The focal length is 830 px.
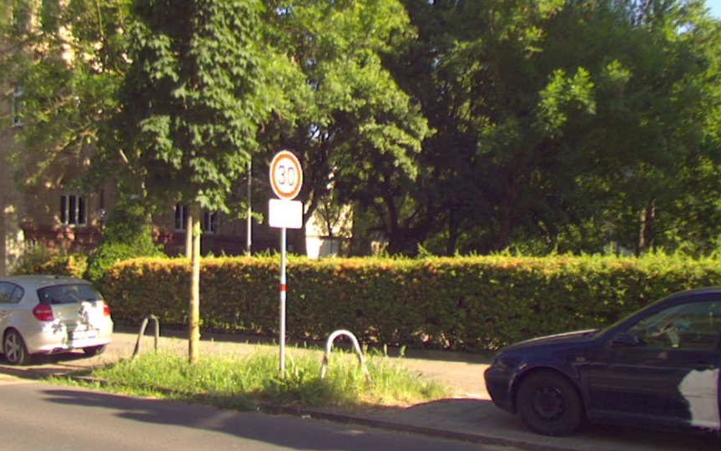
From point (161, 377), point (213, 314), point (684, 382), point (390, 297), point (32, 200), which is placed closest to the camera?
point (684, 382)

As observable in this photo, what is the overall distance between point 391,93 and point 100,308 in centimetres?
1438

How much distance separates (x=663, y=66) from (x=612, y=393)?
73.3ft

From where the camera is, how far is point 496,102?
31.6 metres

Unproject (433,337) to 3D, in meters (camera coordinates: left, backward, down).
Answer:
(-1.24, -14.93, 1.92)

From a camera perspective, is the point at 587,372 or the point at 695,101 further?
the point at 695,101

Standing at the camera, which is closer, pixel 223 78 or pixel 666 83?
pixel 223 78

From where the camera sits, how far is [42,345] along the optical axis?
12627 millimetres

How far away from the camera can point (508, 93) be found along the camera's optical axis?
28.1 m

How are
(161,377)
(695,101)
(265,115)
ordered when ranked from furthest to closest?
(695,101) → (265,115) → (161,377)

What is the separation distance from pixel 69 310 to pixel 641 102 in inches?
750

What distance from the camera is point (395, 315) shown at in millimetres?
14618

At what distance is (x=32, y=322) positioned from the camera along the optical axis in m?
12.7

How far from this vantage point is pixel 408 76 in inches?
1409

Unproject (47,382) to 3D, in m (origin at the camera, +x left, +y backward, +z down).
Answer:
(4.62, -11.80, 2.25)

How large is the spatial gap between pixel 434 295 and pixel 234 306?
14.9 feet

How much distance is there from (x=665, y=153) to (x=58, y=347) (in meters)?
21.1

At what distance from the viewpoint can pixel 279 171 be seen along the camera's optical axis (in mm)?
10584

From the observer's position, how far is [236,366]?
1147cm

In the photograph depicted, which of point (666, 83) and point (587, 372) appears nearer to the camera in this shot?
point (587, 372)

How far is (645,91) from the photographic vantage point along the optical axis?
28436mm

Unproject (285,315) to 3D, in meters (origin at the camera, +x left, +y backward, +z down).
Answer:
(1.46, -15.88, 1.68)

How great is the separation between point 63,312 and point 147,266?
5.31 meters
